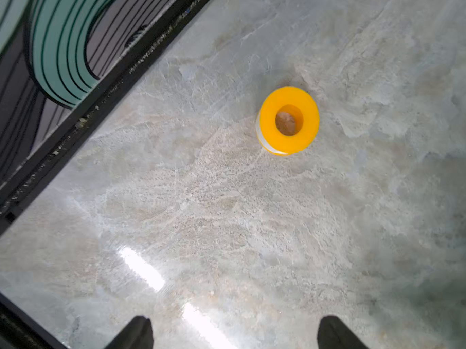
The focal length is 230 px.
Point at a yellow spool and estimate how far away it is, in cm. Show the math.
Pixel: (290, 100)
Opposite edges: (260, 108), (315, 135)
Span in the image = √((315 - 260)² + (135 - 108)²) = 61 px
Real span ≈ 5.9 cm
Depth = focal length × real span / span in the image = 230 × 5.9 / 61 = 22.2 cm
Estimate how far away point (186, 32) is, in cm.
24.4
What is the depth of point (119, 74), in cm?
24.8
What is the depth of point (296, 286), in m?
0.265
